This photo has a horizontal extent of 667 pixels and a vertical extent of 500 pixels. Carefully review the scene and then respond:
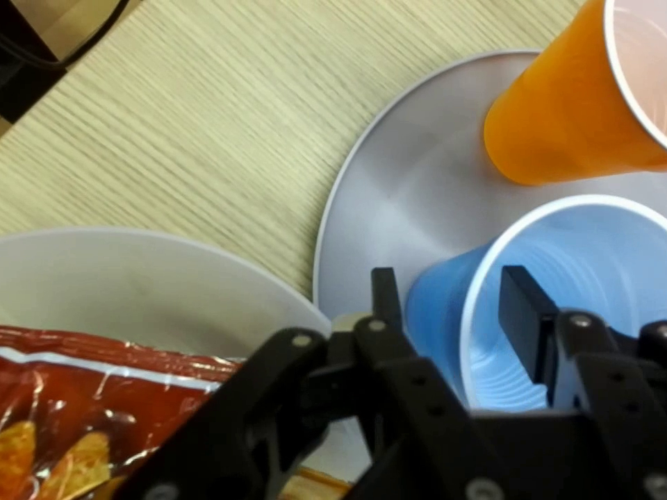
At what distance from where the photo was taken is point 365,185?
0.870 feet

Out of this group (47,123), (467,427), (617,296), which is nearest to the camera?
(467,427)

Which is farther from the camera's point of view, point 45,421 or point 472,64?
point 472,64

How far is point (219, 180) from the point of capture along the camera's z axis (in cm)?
25.4

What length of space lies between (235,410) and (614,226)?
151 mm

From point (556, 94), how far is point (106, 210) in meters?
0.207

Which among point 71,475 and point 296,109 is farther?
point 296,109

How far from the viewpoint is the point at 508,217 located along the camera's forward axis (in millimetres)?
282

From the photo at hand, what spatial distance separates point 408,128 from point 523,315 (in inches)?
5.99

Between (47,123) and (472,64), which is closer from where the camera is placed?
(47,123)

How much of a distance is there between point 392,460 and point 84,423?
0.102 meters

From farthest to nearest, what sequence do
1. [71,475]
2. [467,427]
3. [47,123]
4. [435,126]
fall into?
[435,126]
[47,123]
[71,475]
[467,427]

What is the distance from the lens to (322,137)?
265 mm

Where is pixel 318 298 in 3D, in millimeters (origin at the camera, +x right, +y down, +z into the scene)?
(-7, 24, 254)

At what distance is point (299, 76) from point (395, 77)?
5.3cm

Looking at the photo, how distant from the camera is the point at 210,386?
6.18 inches

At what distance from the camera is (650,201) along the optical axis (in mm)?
301

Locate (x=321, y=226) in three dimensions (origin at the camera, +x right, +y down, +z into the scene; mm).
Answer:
(-6, -12, 256)

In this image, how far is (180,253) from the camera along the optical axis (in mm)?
177

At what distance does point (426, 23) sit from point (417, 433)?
0.256 metres

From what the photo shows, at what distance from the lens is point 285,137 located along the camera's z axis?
26.2 cm

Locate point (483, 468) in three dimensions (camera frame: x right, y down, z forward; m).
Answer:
(0.022, 0.031, 0.072)

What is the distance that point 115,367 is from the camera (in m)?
0.155
